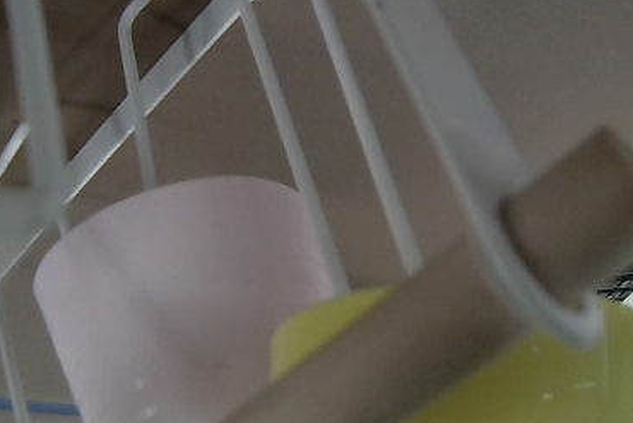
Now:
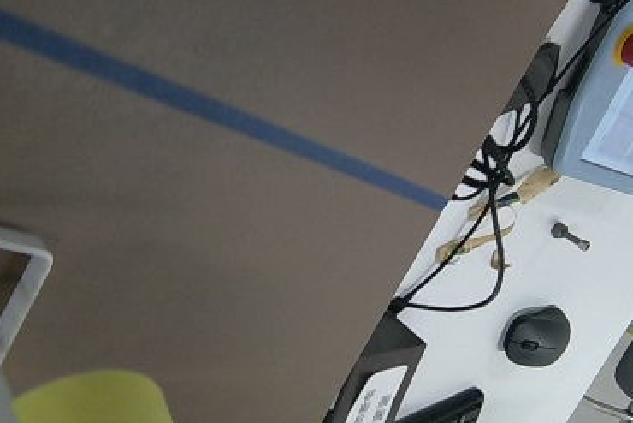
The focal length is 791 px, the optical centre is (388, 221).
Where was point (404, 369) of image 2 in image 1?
hidden
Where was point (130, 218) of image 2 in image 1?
out of view
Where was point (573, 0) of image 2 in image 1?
out of view
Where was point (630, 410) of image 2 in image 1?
out of view
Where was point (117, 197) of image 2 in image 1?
out of view
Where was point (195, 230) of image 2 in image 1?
out of view
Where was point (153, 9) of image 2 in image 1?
out of view
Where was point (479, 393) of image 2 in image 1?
out of view
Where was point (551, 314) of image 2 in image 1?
out of view
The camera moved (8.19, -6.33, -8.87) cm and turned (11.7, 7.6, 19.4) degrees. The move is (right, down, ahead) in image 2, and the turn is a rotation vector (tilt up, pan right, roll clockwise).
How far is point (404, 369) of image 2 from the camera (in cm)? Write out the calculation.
Same point in image 1: hidden, so can't triangulate
Estimated depth ~ 64.5 cm
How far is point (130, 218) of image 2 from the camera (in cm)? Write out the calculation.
Same point in image 1: out of view, so can't triangulate
Estimated depth ~ 35.2 cm
